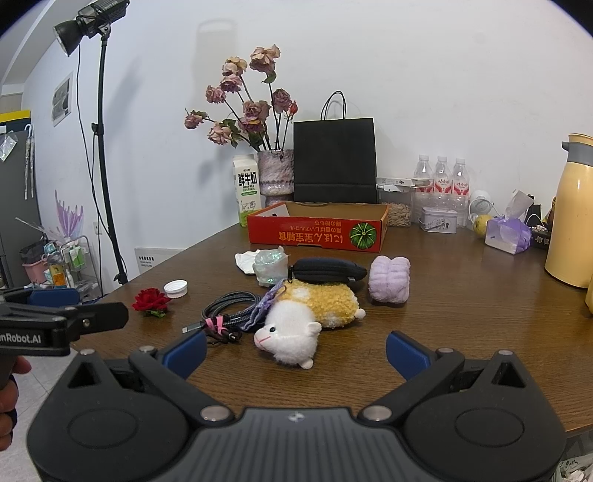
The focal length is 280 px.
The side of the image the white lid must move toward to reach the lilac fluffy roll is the right.
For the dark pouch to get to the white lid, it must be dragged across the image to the left.
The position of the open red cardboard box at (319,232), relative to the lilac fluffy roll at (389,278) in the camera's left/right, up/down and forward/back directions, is 7.5 centimetres to the left, 9.3 centimetres up and 25.1 centimetres forward.
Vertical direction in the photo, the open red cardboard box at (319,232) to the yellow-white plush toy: down.
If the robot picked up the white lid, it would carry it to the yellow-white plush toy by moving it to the right in the frame.
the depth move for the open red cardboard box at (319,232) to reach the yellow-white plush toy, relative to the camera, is closer
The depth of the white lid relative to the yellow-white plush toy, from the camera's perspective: farther.
